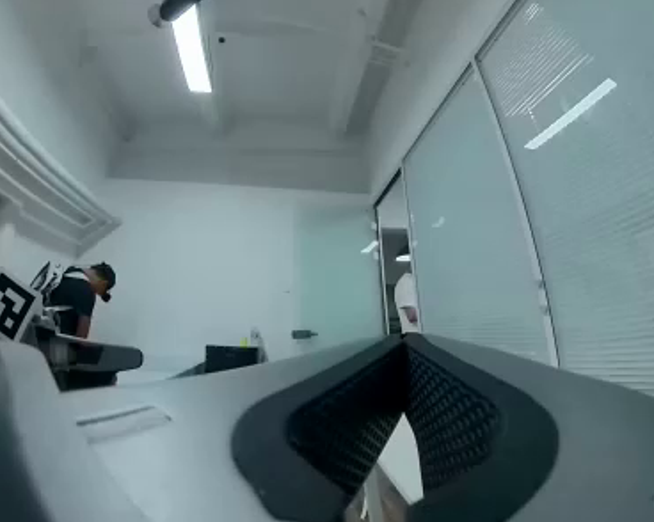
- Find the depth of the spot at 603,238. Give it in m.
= 0.513
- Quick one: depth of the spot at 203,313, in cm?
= 257.4
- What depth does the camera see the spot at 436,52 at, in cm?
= 134.6
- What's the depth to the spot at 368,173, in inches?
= 117.9
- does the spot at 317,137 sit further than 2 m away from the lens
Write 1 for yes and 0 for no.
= 1
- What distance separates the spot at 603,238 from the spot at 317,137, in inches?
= 120.5
